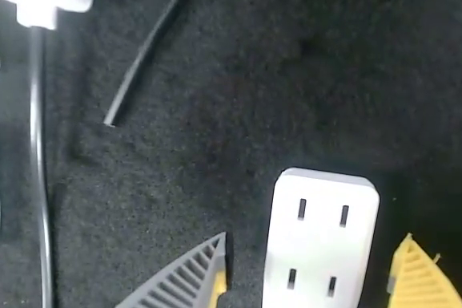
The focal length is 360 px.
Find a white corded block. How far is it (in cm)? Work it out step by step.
Pixel: (324, 212)
Endpoints: (266, 251), (366, 265)
Apparent span = √((366 - 266)² + (265 - 251)²) = 101 px
Actual span ≈ 3.0 cm
Distance from the camera = focal length × actual span / apparent span = 360 × 3.0 / 101 = 10.7 cm
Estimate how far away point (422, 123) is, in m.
0.114
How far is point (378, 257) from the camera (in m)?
0.124
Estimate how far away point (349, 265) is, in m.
0.110
